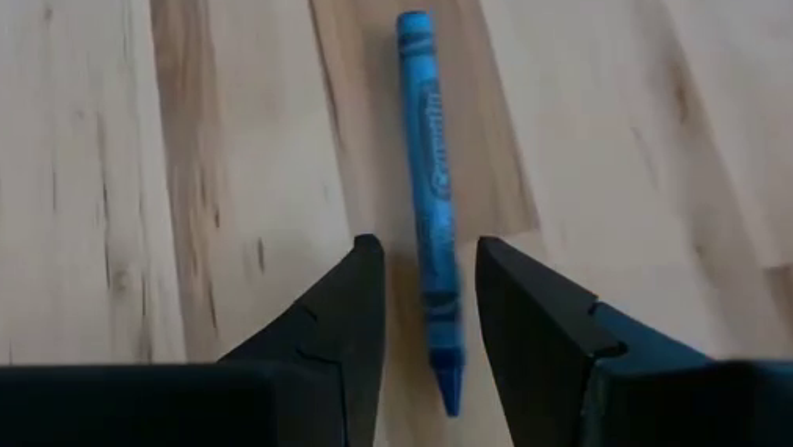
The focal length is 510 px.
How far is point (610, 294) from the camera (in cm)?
11.2
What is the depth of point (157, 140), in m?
0.132
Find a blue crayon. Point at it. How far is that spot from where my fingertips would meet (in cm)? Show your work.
Where the fingertips would meet: at (438, 256), depth ≈ 10.9 cm
Blue crayon: at (416, 30), depth ≈ 12.1 cm
Ahead = object depth − fingertip depth = 12.1 − 10.9 = 1.2 cm
Right of the fingertips ≈ -0.4 cm
Down from the fingertips ≈ -5.2 cm
Total distance = √(ahead² + right² + down²) = √(1.2² + (-0.4)² + (-5.2)²) = 5.4 cm
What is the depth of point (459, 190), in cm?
12.1
